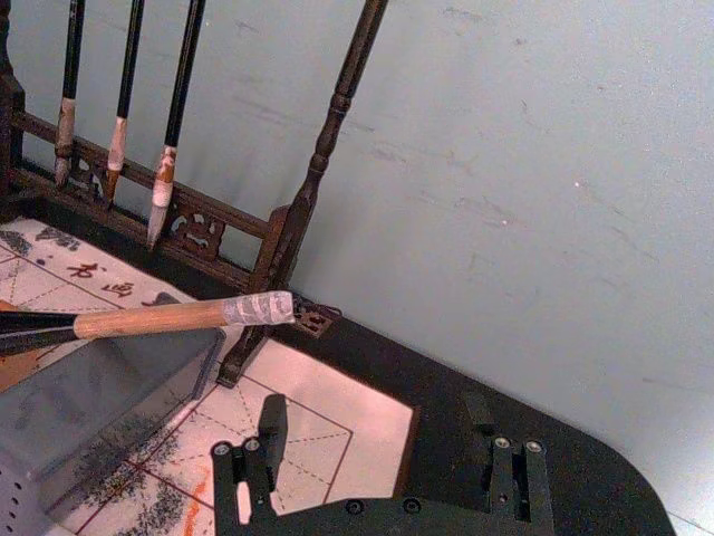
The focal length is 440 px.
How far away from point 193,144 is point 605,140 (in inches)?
14.51

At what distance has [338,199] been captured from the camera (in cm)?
41.3

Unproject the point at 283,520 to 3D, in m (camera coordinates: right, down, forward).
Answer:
(-0.016, 0.057, 0.099)

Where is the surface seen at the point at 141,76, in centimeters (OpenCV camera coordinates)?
(-20.8, -18.7, 42.4)

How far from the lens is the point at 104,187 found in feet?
1.09

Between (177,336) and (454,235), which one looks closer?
(177,336)

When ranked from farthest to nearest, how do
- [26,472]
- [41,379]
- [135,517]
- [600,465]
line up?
1. [600,465]
2. [135,517]
3. [41,379]
4. [26,472]

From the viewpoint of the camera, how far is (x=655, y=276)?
1.196 feet

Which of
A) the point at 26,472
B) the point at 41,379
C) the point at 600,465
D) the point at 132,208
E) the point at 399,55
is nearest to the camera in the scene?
the point at 26,472

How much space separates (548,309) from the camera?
0.40 meters

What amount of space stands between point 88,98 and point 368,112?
29.5 centimetres

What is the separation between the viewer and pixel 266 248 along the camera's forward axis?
0.32 metres

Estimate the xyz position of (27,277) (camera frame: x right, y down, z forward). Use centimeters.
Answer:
(-25.1, 0.7, 33.3)

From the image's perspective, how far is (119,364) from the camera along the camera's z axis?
215 mm

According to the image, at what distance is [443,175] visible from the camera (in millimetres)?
381

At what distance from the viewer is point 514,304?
40.4 centimetres

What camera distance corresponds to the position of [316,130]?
0.40 m

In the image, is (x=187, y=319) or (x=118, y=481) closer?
(x=187, y=319)

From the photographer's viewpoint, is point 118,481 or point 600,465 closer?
point 118,481

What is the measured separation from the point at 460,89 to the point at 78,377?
1.072 ft

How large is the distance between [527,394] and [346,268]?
0.22 m

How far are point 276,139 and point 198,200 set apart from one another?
0.406 ft

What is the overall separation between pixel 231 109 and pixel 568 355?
39.1 cm
